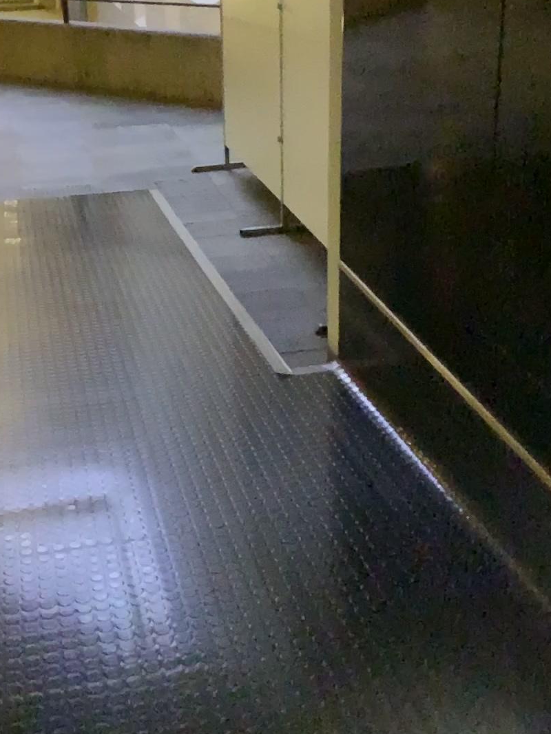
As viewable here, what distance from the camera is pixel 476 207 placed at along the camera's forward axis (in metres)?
2.25

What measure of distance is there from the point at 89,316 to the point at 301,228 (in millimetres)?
1398

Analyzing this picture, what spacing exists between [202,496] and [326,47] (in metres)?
2.38

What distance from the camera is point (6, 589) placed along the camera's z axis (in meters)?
2.25

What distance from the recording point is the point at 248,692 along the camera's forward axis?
6.37 feet

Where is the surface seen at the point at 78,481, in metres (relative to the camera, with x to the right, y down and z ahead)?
(-0.48, 0.28, 2.68)

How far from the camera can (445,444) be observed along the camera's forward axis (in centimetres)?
264

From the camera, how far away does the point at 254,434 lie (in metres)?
2.92

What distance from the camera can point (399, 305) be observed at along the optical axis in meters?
2.83

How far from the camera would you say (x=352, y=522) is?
2473 millimetres

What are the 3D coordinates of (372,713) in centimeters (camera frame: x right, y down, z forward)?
(16, 57, 189)

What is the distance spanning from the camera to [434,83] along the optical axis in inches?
90.5

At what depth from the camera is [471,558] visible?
2.32 meters

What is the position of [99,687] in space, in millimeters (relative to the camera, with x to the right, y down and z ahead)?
(-310, 562, 1962)
